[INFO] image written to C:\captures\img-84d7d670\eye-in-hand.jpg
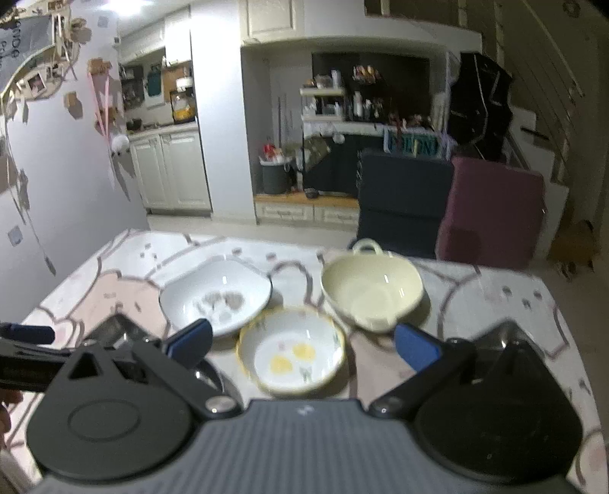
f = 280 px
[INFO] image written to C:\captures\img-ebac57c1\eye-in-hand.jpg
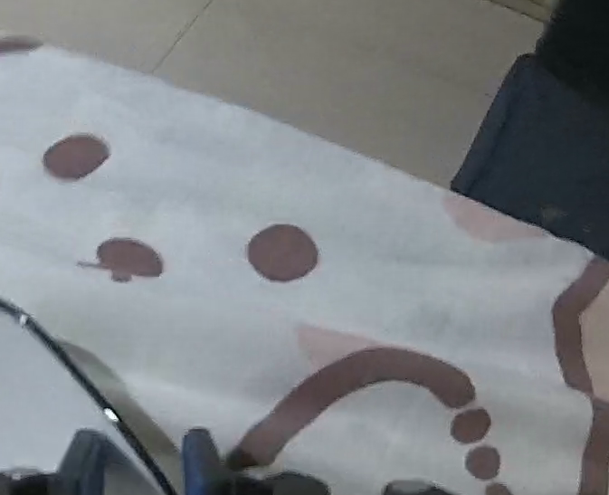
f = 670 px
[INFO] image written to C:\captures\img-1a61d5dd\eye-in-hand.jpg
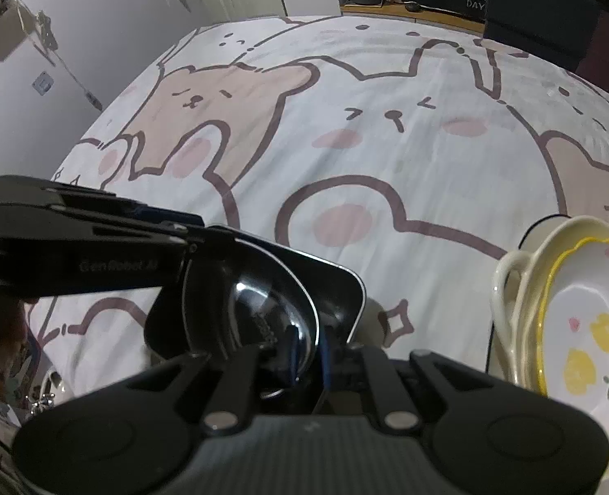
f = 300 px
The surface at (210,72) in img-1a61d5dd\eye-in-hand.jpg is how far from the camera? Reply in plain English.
About 430 mm from the camera.
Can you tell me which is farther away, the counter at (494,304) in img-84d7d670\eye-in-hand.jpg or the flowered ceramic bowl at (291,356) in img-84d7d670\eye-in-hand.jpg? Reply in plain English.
The more distant is the counter.
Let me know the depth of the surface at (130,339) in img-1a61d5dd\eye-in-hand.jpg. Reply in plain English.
It's 242 mm away.
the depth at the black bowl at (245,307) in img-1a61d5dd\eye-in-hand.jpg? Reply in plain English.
Close to 184 mm.
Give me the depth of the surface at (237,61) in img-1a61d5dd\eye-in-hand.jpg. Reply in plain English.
It's 427 mm away.
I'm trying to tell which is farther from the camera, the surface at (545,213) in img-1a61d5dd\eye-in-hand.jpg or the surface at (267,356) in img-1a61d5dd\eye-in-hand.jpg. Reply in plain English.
I think the surface at (545,213) in img-1a61d5dd\eye-in-hand.jpg.
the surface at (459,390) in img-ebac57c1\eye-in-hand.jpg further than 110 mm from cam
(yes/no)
Yes
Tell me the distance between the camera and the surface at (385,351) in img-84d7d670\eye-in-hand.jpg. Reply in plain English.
Roughly 394 mm.
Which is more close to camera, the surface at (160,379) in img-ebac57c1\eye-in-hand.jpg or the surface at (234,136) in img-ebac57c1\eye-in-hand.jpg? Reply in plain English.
I'd say the surface at (160,379) in img-ebac57c1\eye-in-hand.jpg.
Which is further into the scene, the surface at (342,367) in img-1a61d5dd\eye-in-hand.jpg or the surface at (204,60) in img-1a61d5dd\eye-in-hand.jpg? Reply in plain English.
That's the surface at (204,60) in img-1a61d5dd\eye-in-hand.jpg.
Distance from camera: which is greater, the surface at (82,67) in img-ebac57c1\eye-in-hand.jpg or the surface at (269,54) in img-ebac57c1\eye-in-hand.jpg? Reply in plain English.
The surface at (269,54) in img-ebac57c1\eye-in-hand.jpg is more distant.
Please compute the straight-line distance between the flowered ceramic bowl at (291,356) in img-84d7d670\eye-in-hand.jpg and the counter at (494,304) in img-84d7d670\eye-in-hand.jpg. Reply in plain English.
roughly 412 mm
